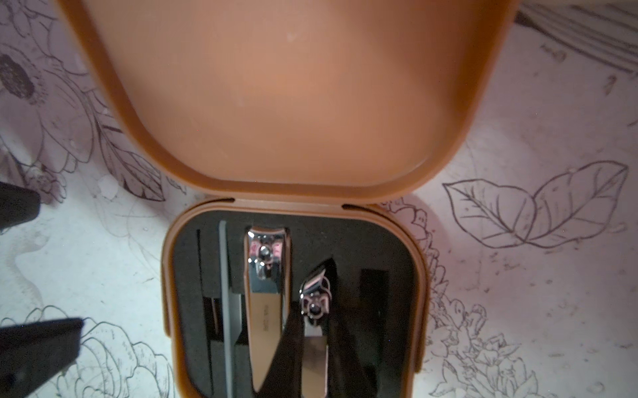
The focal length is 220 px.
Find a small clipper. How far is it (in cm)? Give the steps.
Position in the image: (266, 243)
Endpoints: (246, 309), (288, 309)
Apparent size = 288 - 246 = 42 px
Real size ~ 1.8 cm
Distance from the camera = focal length * real size / apparent size = 220 * 1.8 / 42 = 9.4 cm
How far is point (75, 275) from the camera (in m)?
0.125
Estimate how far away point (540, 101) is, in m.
0.085
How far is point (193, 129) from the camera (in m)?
0.077
